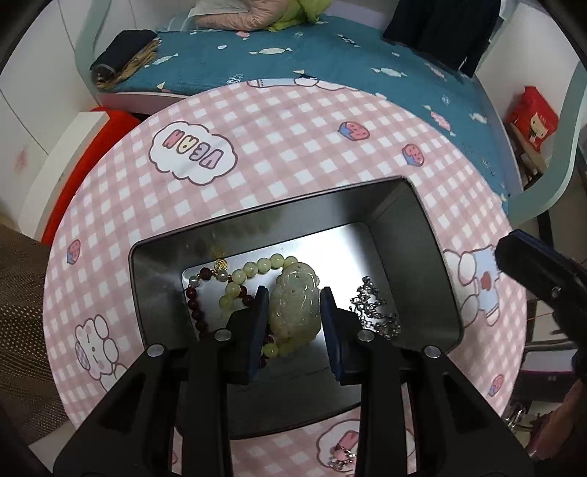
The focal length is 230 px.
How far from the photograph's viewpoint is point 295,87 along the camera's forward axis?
0.210 meters

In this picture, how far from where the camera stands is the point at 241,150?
17.9cm

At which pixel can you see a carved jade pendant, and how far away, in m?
[293,304], 0.119 m

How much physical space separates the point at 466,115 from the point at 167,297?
3.809ft

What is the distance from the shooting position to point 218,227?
100mm

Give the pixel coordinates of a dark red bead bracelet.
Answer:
(193, 304)

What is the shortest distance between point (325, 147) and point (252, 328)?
0.530 feet

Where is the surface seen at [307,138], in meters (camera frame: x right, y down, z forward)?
(0.013, -0.087, 0.188)

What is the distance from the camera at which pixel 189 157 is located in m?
0.173

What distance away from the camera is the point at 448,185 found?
0.190m

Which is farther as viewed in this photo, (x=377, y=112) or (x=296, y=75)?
(x=296, y=75)

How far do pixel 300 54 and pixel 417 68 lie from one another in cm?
60.6

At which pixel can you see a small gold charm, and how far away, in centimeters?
(219, 264), 14.4 centimeters

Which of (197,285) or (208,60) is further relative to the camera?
(208,60)

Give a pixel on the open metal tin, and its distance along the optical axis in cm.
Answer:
(436, 264), 9.7 cm

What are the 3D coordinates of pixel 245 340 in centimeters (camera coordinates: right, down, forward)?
(-1.8, 3.9, 7.6)

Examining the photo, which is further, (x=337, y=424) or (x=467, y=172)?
(x=467, y=172)

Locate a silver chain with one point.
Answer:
(374, 308)

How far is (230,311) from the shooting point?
13.8 cm

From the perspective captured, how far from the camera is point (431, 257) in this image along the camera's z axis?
100 mm

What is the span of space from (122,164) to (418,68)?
1.261 metres

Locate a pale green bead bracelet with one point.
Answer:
(253, 267)

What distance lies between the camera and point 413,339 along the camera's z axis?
121 millimetres
